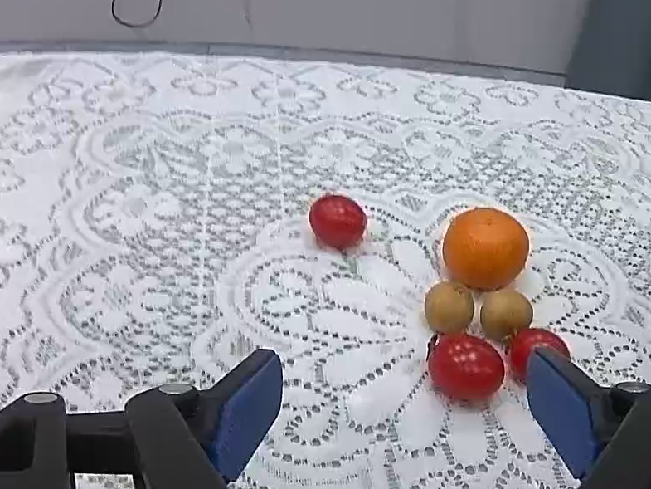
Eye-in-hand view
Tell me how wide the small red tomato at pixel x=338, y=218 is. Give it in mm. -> 33 millimeters
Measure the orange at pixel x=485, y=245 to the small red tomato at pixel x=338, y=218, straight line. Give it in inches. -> 3.2 inches
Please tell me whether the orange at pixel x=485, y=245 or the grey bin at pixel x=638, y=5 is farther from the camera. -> The grey bin
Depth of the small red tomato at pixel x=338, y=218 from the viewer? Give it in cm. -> 34.4 centimeters
